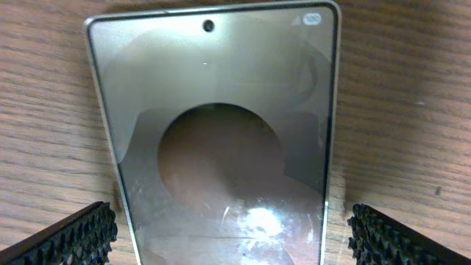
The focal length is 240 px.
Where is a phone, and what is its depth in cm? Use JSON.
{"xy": [215, 74], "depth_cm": 7.5}
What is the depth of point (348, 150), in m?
0.09
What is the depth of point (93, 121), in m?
0.09
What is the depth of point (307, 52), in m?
0.07
